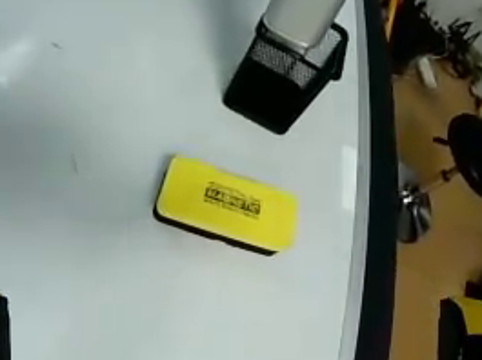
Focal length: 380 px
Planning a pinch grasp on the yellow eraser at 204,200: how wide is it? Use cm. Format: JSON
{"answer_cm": 5.3}

